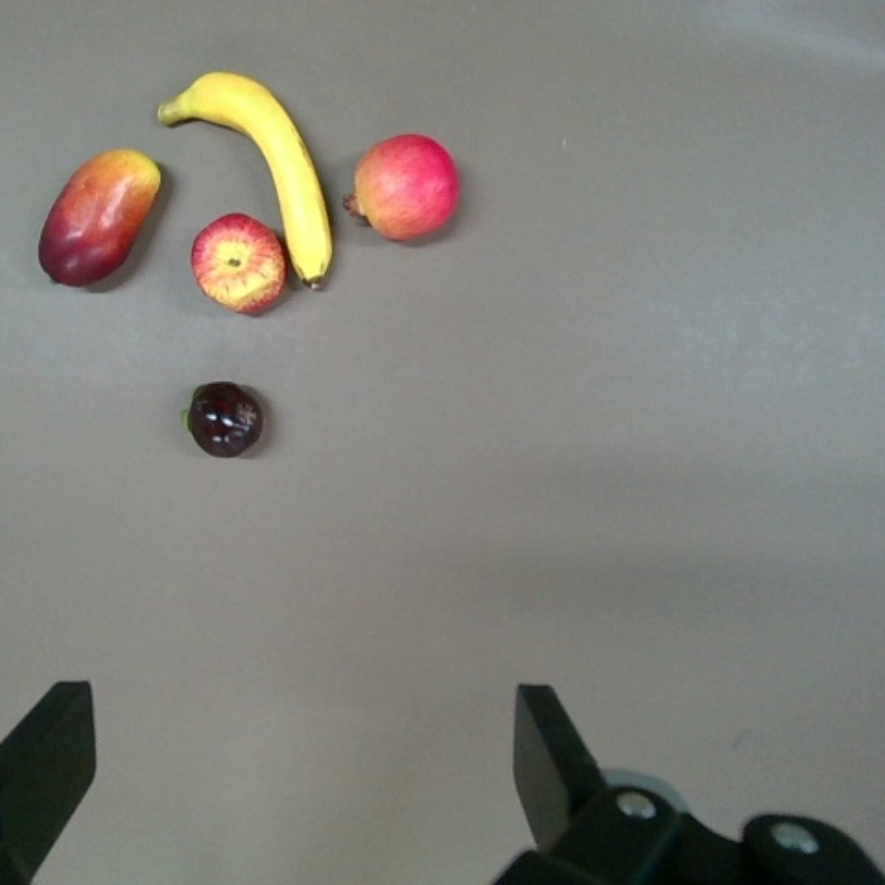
The apple @ (238, 257) has a width of 0.072m.
The banana is at a depth of 0.550m.
The distance from the camera to the apple @ (238, 257) is 0.534m.
